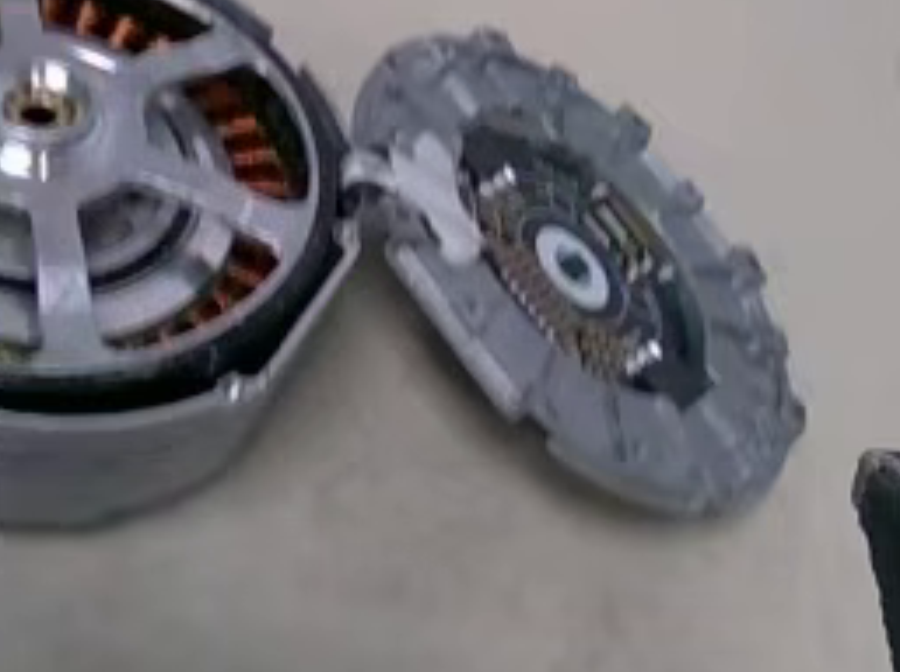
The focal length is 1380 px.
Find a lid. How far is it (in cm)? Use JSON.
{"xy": [569, 260], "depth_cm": 21.5}
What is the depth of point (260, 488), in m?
0.183
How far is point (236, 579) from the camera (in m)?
0.173
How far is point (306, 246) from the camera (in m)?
0.180
